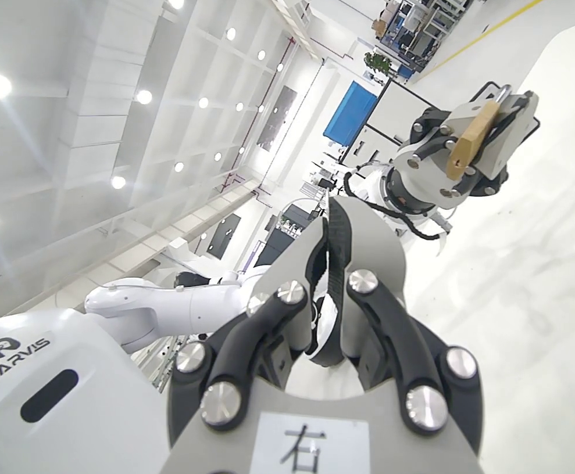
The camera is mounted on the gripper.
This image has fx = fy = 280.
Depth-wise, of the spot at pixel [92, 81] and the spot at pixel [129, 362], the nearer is the spot at pixel [129, 362].
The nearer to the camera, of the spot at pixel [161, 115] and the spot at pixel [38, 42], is the spot at pixel [38, 42].
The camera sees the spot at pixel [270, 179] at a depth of 657 centimeters.
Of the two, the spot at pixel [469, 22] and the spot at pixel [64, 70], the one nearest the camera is the spot at pixel [64, 70].
